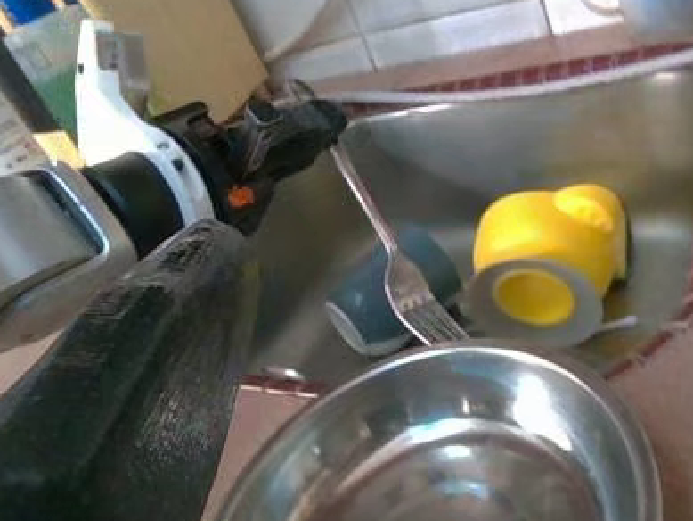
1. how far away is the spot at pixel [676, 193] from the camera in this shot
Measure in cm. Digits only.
51
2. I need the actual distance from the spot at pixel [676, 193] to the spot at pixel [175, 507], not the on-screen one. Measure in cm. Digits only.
51
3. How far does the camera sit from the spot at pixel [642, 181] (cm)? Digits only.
53
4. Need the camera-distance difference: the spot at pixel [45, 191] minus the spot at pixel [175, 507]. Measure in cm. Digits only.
20
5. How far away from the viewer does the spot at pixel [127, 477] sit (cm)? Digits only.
7
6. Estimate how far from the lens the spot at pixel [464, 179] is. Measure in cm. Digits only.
62
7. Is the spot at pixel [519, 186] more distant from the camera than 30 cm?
yes
